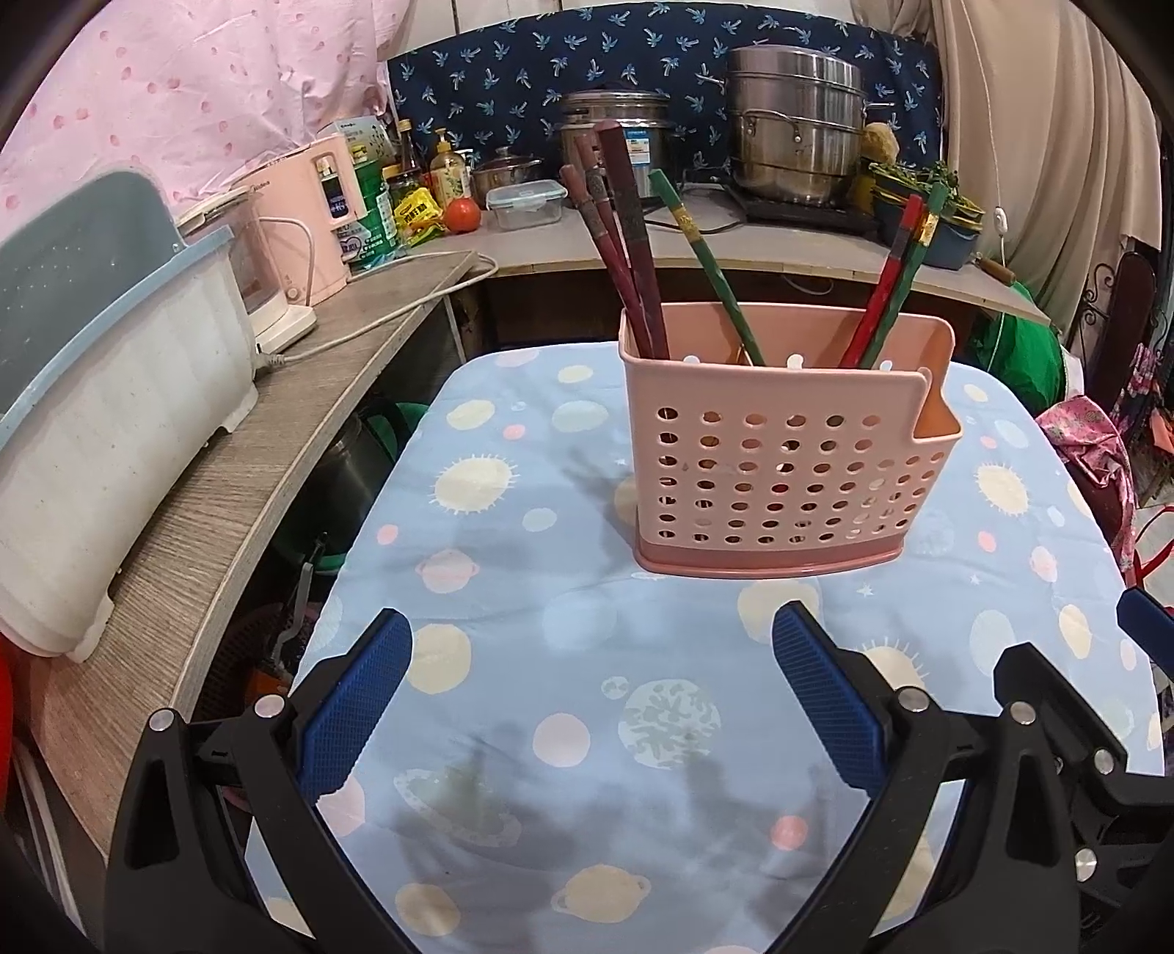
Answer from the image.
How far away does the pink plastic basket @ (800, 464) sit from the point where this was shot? around 7.7 inches
